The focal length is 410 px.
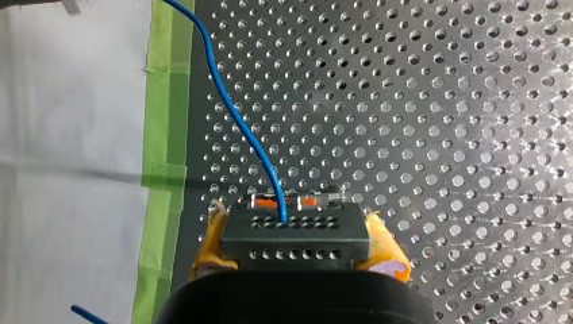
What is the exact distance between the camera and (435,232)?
1.101ft

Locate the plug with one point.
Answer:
[293, 234]

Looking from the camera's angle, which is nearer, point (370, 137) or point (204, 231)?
point (370, 137)

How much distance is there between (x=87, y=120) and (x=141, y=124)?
73 millimetres

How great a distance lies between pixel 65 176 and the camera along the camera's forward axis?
46.1cm

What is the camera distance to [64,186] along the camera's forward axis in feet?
1.515

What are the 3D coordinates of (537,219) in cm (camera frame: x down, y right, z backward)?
(3.5, 19.1, -31.4)

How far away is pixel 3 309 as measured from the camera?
506 mm

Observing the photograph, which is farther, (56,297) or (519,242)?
(56,297)

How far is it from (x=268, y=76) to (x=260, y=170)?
0.091 m

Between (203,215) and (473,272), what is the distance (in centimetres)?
24.6

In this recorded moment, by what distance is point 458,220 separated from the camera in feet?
1.086

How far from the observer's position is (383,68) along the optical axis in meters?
0.352

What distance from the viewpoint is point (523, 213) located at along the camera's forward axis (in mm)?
317

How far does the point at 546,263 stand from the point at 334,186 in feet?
0.569

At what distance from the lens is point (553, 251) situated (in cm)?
31.1

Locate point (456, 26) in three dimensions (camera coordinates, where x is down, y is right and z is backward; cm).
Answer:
(-12.1, 13.8, -33.6)

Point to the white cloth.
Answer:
[66, 135]

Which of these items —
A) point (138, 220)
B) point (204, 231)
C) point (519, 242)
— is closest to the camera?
point (519, 242)

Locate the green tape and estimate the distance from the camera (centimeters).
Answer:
(162, 101), 41.9 centimeters

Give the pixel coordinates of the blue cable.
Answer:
(237, 115)
